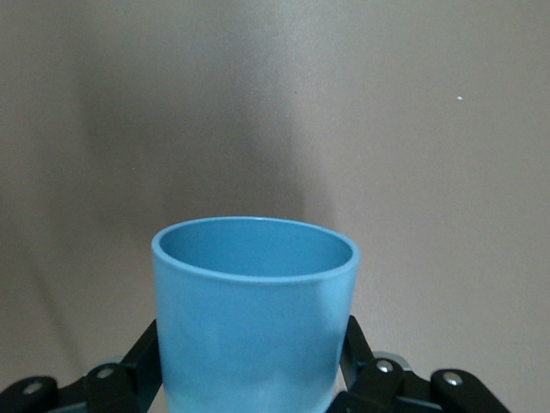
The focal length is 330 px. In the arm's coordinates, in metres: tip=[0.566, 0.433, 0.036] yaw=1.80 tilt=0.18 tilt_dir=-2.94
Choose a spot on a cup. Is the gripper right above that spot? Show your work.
Cup: at (255, 301)
Going straight down, the gripper lands at: (255, 329)
Offset right in the image ≈ 0.003 m
Offset up in the image ≈ 0.027 m
Image right, in the arm's axes = (cos(yaw), sin(yaw)) = (cos(1.80), sin(1.80)) = (-0.227, 0.974)
Image up, in the arm's axes = (-sin(yaw), cos(yaw)) = (-0.974, -0.227)
Move = offset right * image right + offset up * image up = 0.003 * (-0.227, 0.974) + 0.027 * (-0.974, -0.227) = (-0.027, -0.003) m
Goal = tip + move = (0.566, 0.433) + (-0.027, -0.003) = (0.539, 0.430) m
Length of the move = sqrt((-0.027)^2 + (-0.003)^2) = 0.027 m
Lined up (within 0.02 m)? 0.027 >= 0.02, so no
